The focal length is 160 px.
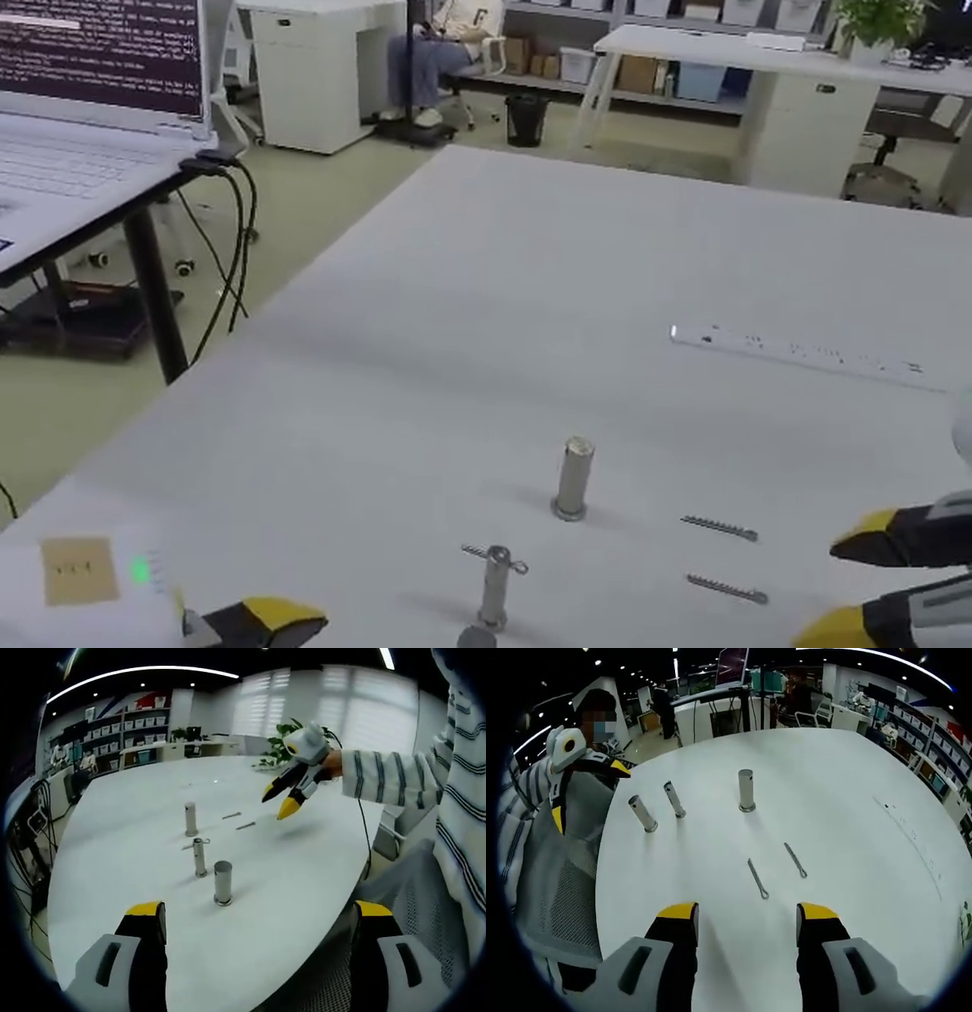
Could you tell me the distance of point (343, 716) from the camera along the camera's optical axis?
5.546ft

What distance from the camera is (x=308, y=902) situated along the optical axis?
210mm

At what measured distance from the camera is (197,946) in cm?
14.6

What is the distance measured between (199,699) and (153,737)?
187.8 cm

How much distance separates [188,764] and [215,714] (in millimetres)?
4411

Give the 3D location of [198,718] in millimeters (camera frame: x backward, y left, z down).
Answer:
(-4185, 1476, -3516)

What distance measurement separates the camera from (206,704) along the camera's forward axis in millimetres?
4062

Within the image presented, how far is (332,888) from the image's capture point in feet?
0.762

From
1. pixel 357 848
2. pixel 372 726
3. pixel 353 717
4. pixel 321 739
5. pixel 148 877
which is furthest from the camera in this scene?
pixel 353 717

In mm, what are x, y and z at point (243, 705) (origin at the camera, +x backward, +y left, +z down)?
(-3150, 57, -3034)

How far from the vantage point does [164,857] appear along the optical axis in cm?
25.9

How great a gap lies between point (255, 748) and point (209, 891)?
4.949 feet

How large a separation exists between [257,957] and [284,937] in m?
0.044

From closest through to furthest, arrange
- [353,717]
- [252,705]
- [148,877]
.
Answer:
[148,877], [353,717], [252,705]

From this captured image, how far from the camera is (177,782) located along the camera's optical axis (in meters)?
0.584

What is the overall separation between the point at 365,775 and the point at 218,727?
487.8 cm

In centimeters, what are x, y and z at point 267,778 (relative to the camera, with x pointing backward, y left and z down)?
(-76.0, -11.9, -25.1)

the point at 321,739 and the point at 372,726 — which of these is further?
the point at 372,726

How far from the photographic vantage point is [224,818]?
1.267ft

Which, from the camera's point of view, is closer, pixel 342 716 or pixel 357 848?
pixel 357 848

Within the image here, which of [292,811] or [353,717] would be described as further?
[353,717]

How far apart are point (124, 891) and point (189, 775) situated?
59.2 cm

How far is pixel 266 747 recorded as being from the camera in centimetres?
149.1
